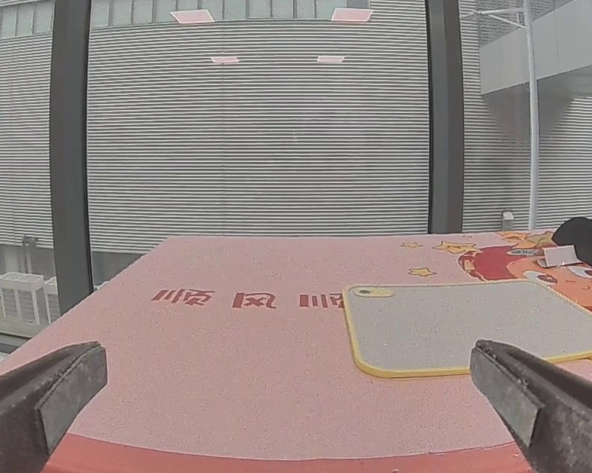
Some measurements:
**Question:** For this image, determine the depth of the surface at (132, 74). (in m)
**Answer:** 1.417 metres

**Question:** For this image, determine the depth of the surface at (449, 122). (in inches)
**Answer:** 53.3 inches

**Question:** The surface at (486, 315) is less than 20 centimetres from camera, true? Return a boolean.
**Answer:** false

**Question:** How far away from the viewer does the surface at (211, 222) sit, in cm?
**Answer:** 156.1 centimetres

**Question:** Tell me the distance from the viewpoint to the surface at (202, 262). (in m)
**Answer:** 0.611 metres

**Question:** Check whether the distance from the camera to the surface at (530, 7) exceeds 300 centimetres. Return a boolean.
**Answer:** false

